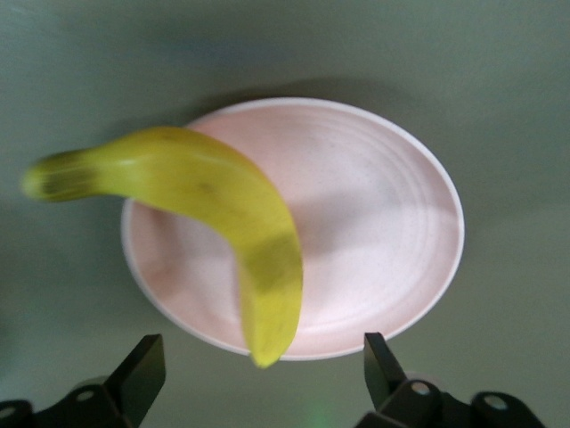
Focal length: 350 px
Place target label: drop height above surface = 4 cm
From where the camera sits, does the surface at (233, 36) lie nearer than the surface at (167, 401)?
yep
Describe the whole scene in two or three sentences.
A yellow banana lies across a pale pink dish, with one end sticking out past the rim on the left. The dish rests on a plain grey-green surface. Two black gripper fingers are visible at the bottom edge of the photo.
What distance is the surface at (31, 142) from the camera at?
It's roughly 19.9 centimeters from the lens.
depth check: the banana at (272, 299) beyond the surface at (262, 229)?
yep
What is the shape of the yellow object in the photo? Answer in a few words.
Curved, like a hook
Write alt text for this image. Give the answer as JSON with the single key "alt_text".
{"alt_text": "A banana lying across a pale pink dish on a grey-green surface, with black gripper fingers at the bottom edge."}
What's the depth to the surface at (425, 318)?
Somewhere near 27.6 centimeters.
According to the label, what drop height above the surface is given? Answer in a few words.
4 cm
